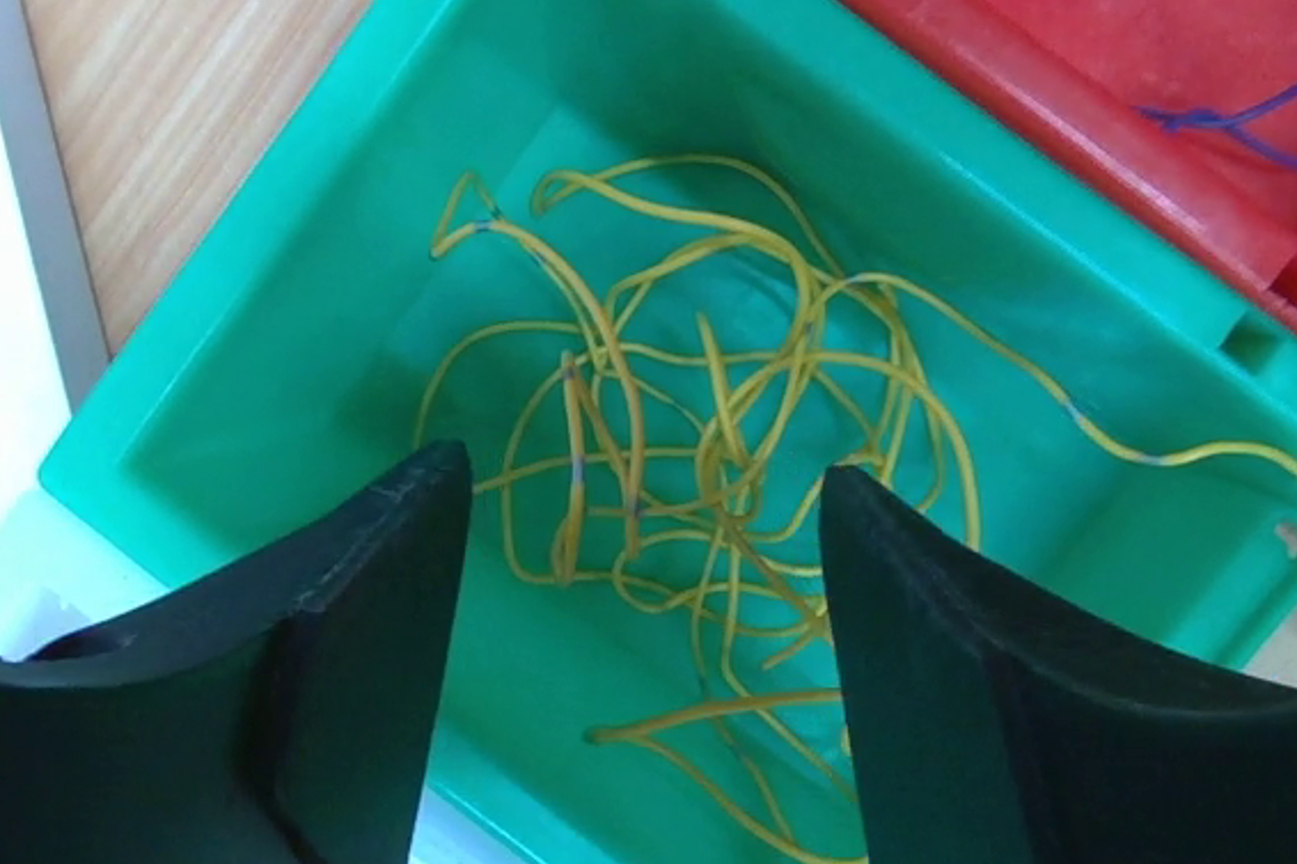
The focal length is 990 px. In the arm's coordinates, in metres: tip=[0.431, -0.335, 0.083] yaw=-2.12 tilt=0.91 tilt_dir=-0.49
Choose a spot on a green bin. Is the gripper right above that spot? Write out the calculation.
Green bin: pixel (312, 195)
Spot straight below the gripper: (667, 450)
Gap right in the image ≈ -0.045 m
Gap up in the image ≈ 0.039 m
Image right, in the arm's axes = (cos(yaw), sin(yaw)) = (cos(-2.12), sin(-2.12)) = (-0.522, -0.853)
Image up, in the arm's axes = (-sin(yaw), cos(yaw)) = (0.853, -0.522)
Move = gap right × image right + gap up × image up = -0.045 × (-0.522, -0.853) + 0.039 × (0.853, -0.522) = (0.057, 0.018) m
Target = tip + move = (0.431, -0.335) + (0.057, 0.018) = (0.488, -0.317) m
Length of the move = √(0.057² + 0.018²) = 0.060 m
Lined up (within 0.02 m)? 0.060 ≥ 0.02, so no
